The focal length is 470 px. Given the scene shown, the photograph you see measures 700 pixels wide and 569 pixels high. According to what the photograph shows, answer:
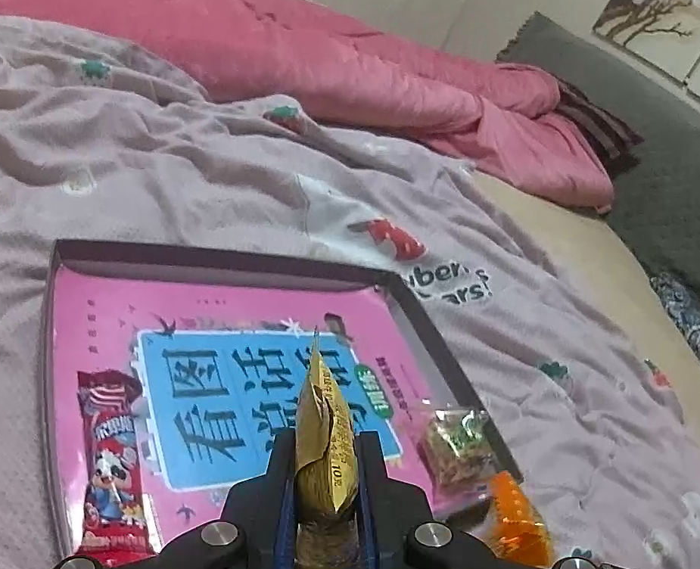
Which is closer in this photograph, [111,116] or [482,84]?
[111,116]

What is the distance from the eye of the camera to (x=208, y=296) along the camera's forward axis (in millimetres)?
340

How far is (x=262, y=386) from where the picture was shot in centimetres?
30.1

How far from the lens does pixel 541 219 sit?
1.012m

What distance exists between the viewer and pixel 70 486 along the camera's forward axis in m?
0.185

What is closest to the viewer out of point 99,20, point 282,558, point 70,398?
point 282,558

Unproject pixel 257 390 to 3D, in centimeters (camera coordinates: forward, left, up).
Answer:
(29.7, 6.0, -6.9)

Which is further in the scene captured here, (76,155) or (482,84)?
(482,84)

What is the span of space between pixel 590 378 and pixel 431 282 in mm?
233

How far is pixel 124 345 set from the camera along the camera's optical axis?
0.270 metres

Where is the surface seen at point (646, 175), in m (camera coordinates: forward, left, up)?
(1.446, -1.094, 0.424)

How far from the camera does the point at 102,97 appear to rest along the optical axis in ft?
1.387

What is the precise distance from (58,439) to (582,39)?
2.440 m

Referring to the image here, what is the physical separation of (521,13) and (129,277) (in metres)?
2.744

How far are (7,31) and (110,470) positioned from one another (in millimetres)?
534

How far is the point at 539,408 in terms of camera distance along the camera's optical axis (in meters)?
0.434

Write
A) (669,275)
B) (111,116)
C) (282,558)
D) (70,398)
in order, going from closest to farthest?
1. (282,558)
2. (70,398)
3. (111,116)
4. (669,275)

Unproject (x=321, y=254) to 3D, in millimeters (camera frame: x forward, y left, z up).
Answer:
(445, 27, 29)

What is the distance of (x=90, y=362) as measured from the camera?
24.7cm

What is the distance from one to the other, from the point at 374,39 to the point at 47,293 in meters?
1.413

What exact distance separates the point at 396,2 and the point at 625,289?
232.6cm

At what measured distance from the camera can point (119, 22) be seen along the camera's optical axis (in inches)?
20.97

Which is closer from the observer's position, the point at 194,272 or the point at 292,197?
the point at 194,272
